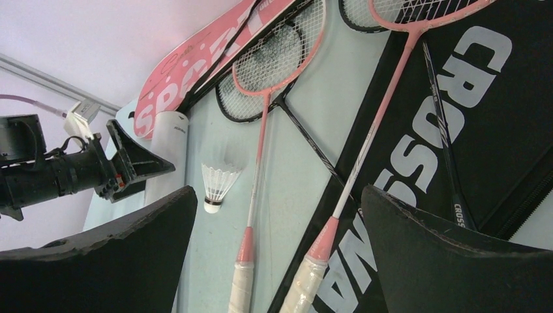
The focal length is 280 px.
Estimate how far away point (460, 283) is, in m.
0.07
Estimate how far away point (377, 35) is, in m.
0.36
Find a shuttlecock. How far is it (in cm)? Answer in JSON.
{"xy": [216, 173], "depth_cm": 40.9}
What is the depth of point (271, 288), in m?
0.34
